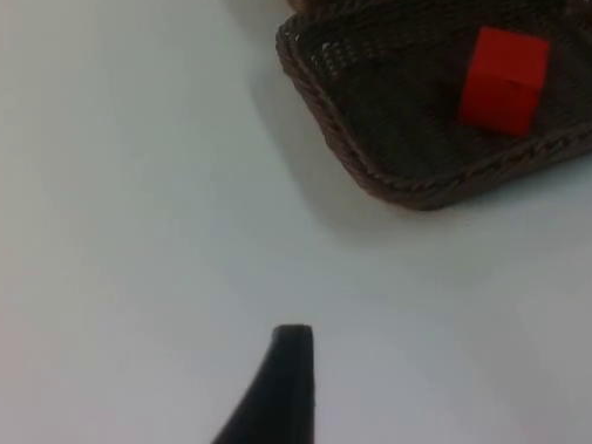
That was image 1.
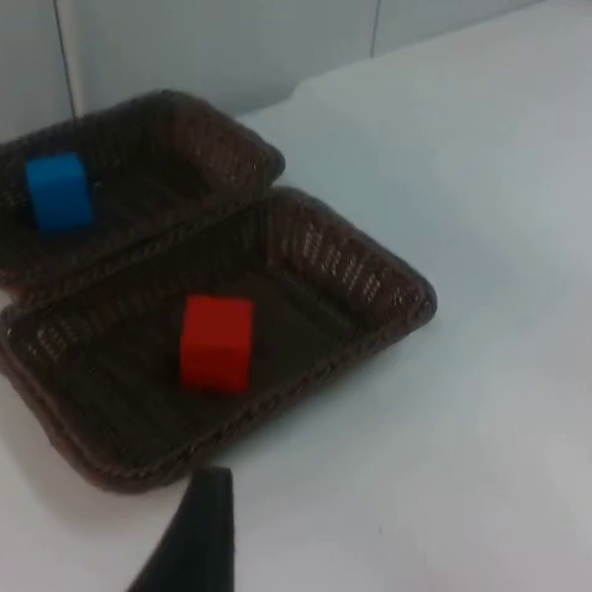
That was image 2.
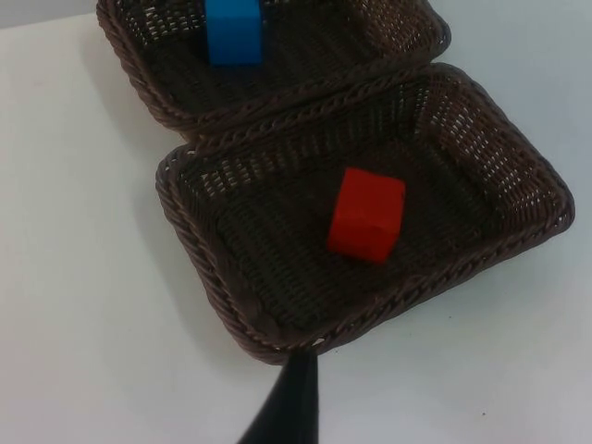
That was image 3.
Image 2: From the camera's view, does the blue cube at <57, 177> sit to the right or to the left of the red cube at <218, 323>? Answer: Left
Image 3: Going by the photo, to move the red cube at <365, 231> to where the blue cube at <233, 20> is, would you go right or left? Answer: Left
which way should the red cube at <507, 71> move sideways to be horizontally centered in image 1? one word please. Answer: Left
